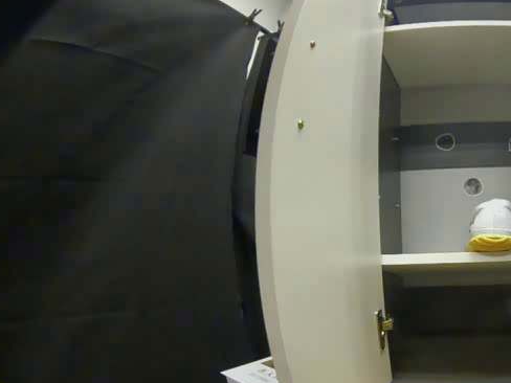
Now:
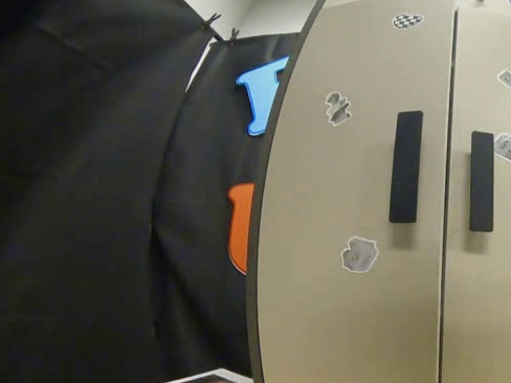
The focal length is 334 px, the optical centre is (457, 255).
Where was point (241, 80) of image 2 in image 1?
hidden
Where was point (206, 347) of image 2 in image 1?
hidden
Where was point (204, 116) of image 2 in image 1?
hidden
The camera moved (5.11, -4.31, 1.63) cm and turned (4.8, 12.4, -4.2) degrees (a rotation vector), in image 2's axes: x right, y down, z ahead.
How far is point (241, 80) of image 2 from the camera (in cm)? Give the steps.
Match in image 1: hidden, so can't triangulate
Estimated depth ≈ 79.1 cm
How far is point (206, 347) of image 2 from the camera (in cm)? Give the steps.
Match in image 1: hidden, so can't triangulate
Estimated depth ≈ 72.9 cm
